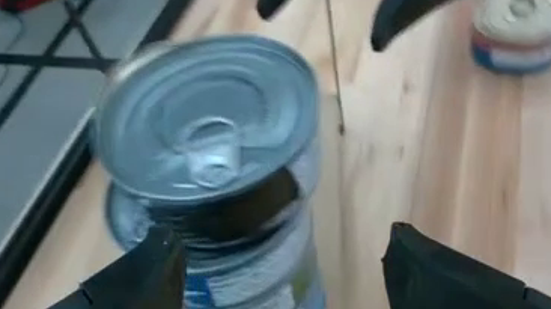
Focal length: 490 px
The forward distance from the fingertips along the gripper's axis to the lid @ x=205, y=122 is 7.7 centimeters.
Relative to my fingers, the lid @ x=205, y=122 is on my left.
